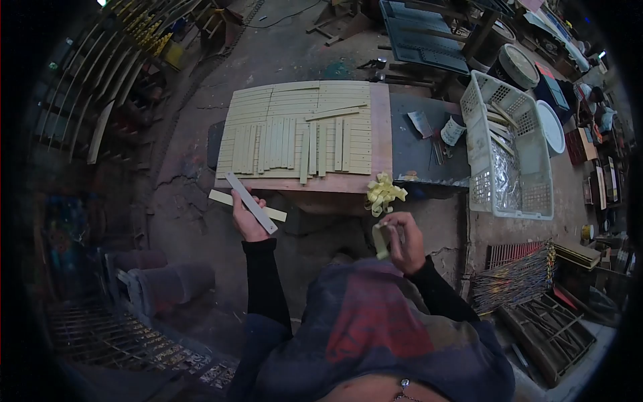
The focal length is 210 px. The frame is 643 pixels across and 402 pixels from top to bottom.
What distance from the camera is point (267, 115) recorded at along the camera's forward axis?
0.668 meters

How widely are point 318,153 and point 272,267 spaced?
0.374m

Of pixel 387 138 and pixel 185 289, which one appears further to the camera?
pixel 185 289

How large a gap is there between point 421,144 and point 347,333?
0.606m

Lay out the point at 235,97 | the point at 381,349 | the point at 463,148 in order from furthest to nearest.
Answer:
the point at 235,97, the point at 463,148, the point at 381,349

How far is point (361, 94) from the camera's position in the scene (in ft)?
2.078

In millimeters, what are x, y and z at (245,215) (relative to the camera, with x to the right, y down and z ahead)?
(-159, 31, 377)

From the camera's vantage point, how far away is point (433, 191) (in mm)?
1052

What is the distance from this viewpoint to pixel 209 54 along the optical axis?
6.148 feet

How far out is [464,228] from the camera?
124.6 cm

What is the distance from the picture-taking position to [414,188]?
3.852 feet

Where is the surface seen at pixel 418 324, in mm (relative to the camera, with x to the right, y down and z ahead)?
(122, 166, 218)

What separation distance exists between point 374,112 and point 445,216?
105.5 cm

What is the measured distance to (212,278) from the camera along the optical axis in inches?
62.08

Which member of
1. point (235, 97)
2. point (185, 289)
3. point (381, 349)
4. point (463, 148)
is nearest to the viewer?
point (381, 349)

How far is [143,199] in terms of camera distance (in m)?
1.826

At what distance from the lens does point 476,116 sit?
0.486 metres

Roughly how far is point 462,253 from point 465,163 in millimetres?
993

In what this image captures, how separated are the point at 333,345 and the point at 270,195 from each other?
4.551 ft

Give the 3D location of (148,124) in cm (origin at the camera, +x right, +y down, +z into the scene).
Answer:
(-258.1, -108.7, 196.4)

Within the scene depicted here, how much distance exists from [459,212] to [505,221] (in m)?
0.522

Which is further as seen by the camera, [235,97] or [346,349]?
[235,97]

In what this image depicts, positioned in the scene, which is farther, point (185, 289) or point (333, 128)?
point (185, 289)
